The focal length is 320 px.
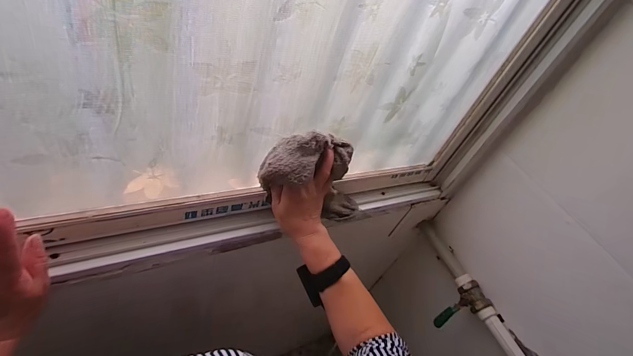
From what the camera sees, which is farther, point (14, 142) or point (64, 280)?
point (64, 280)

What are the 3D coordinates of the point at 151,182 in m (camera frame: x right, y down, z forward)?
(-0.222, 0.006, 0.428)

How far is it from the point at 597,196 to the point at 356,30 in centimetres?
54.4

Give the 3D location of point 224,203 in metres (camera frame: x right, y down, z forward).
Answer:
(-0.149, 0.042, 0.513)

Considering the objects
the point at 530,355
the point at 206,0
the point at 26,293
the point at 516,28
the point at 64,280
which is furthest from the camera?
the point at 530,355

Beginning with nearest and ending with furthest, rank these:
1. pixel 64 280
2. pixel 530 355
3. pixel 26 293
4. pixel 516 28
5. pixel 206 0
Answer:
pixel 206 0
pixel 26 293
pixel 64 280
pixel 516 28
pixel 530 355

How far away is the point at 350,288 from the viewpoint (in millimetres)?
475

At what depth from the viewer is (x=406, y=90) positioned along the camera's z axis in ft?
1.699

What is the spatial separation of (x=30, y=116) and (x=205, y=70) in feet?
0.557

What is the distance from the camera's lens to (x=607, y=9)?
0.490 metres

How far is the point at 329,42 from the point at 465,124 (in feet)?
1.335

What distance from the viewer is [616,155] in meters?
0.555

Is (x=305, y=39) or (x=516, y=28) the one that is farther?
(x=516, y=28)

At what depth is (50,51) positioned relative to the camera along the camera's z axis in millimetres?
277

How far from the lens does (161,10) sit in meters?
0.290

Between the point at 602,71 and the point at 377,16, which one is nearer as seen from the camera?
the point at 377,16

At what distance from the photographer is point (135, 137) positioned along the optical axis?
14.56 inches

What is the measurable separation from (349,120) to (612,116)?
47.9 cm

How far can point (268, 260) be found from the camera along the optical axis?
4.731 feet

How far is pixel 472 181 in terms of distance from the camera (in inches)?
30.40

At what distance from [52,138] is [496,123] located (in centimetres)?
72.3

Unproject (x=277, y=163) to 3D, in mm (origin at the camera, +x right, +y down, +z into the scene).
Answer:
(-55, -20, 454)

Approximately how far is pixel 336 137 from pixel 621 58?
50.2cm
